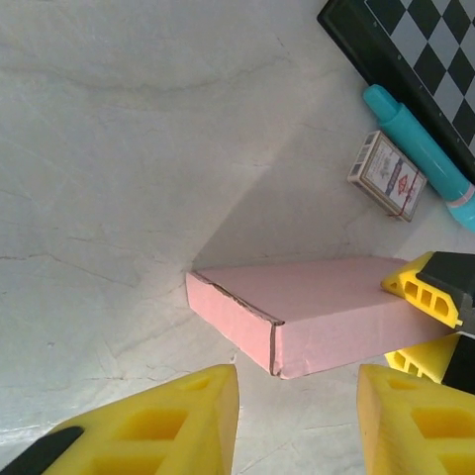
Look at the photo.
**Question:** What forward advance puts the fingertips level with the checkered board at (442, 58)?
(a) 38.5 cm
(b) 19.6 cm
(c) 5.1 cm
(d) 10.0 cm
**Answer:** (a) 38.5 cm

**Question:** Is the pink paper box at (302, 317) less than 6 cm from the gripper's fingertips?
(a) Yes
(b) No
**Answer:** (b) No

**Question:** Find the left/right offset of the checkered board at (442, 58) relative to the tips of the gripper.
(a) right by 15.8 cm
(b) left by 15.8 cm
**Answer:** (a) right by 15.8 cm

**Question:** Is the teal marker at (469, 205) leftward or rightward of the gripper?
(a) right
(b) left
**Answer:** (a) right

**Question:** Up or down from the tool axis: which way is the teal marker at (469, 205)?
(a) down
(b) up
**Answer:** (a) down

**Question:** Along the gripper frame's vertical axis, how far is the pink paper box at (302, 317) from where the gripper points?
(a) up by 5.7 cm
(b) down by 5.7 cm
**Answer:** (b) down by 5.7 cm

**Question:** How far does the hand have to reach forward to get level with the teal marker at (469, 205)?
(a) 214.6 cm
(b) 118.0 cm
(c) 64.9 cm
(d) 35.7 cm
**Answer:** (d) 35.7 cm

